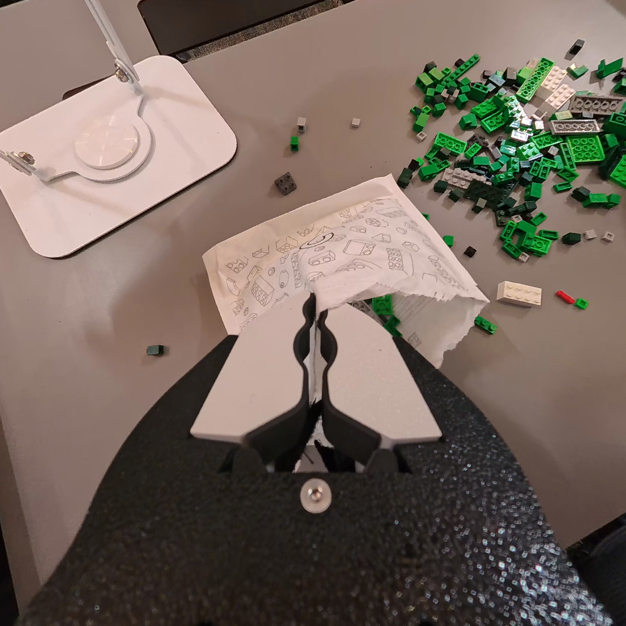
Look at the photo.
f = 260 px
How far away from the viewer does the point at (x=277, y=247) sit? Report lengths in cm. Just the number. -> 25
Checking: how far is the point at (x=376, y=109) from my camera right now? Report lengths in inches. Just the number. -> 11
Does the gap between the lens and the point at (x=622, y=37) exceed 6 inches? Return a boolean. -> True
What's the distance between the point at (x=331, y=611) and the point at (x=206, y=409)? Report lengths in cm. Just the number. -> 5
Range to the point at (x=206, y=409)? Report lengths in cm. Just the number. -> 7
